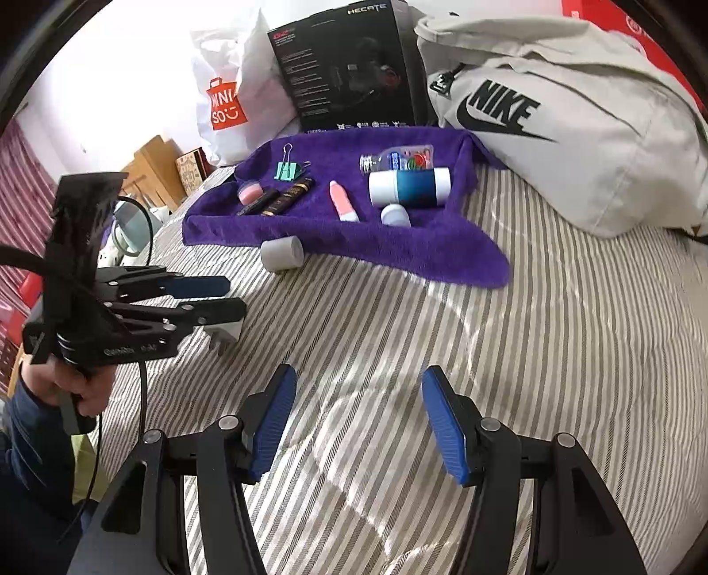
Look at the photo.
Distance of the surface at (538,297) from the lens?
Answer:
approx. 0.171m
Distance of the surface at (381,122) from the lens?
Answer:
approx. 0.366m
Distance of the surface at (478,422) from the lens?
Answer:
approx. 0.076m
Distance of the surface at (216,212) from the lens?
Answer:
approx. 0.330m
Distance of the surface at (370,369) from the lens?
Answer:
approx. 0.174m
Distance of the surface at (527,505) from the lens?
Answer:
approx. 0.100m
